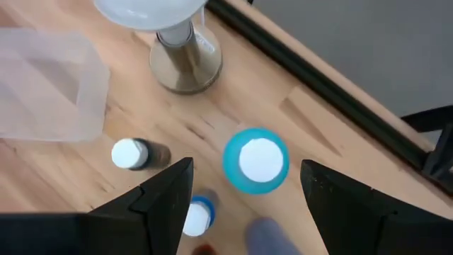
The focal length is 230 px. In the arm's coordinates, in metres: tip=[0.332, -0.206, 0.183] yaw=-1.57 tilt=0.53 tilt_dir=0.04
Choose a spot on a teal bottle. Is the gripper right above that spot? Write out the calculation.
Teal bottle: at (256, 159)
Where the gripper would land: (245, 167)
Error right in the image ≈ 0.007 m
Error up in the image ≈ 0.005 m
Image right, in the arm's axes = (cos(yaw), sin(yaw)) = (cos(-1.57), sin(-1.57)) = (0.001, -1.000)
Image up, in the arm's axes = (-sin(yaw), cos(yaw)) = (1.000, 0.001)
Move = error right · image right + error up · image up = 0.007 · (0.001, -1.000) + 0.005 · (1.000, 0.001) = (0.005, -0.007) m
New position = tip + move = (0.332, -0.206) + (0.005, -0.007) = (0.337, -0.213) m
Distance to move = √(0.005² + (-0.007)²) = 0.009 m
Lined up (within 0.02 m)? 0.009 < 0.02, so yes
